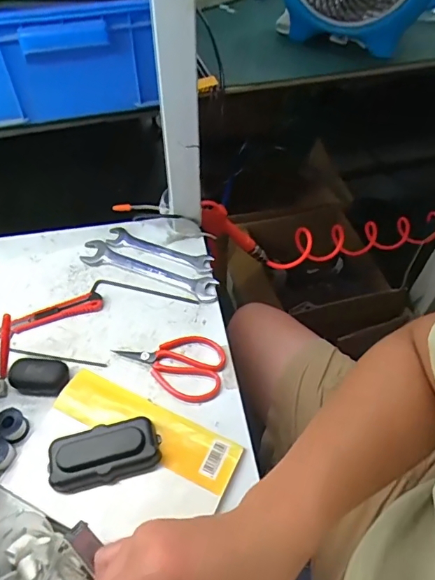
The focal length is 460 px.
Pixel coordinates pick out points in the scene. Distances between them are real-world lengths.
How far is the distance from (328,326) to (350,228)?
0.24m

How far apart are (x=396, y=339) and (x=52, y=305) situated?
0.41 metres

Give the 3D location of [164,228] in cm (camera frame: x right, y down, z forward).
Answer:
(-7.5, -8.8, 64.7)

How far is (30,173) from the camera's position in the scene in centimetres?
121.8

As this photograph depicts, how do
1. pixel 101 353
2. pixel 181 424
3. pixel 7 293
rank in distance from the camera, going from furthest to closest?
pixel 7 293
pixel 101 353
pixel 181 424

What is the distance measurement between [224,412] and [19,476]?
0.22 meters

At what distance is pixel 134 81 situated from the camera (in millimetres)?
568

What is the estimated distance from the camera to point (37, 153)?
1174mm

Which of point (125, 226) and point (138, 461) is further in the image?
point (125, 226)

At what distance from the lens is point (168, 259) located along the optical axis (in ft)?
2.07

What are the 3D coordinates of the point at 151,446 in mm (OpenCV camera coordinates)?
(-66, 155, 453)

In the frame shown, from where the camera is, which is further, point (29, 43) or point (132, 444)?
point (29, 43)

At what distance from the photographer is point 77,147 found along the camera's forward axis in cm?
112.1

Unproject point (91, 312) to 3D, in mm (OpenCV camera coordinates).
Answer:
(-157, 28, 573)

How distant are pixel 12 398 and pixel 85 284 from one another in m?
0.17

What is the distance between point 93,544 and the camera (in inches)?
14.75

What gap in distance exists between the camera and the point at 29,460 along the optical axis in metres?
0.46

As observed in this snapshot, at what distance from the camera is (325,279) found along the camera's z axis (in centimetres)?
123.2

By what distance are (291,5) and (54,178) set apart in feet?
2.50

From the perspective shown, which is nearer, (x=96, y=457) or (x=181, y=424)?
(x=96, y=457)

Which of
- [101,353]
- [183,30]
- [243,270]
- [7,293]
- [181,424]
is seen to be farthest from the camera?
[243,270]

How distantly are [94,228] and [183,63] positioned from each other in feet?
0.92

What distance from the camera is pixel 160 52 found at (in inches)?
17.89
